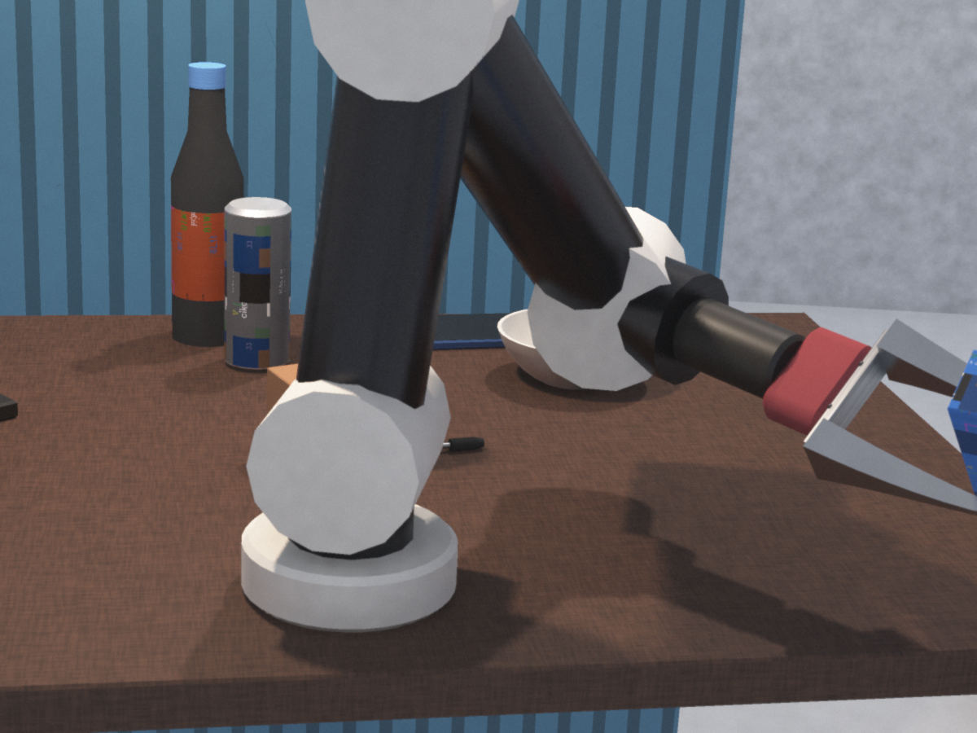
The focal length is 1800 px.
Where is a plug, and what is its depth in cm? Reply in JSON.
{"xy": [464, 444], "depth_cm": 130.8}
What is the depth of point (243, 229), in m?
1.415
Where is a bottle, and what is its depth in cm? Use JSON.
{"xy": [202, 211], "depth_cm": 147.3}
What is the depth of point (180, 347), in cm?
150.7
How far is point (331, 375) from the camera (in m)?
1.013
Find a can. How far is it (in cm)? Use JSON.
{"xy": [257, 283], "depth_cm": 142.8}
